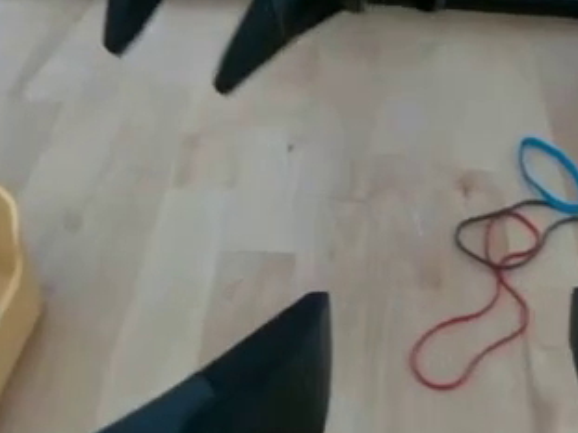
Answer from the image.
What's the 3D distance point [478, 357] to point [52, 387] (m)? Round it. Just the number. 0.23
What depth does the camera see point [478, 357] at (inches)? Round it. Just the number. 13
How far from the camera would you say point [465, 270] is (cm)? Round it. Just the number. 37
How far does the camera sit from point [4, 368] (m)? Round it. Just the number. 0.34
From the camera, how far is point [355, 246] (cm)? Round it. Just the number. 39
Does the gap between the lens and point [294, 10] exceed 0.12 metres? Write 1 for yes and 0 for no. 1
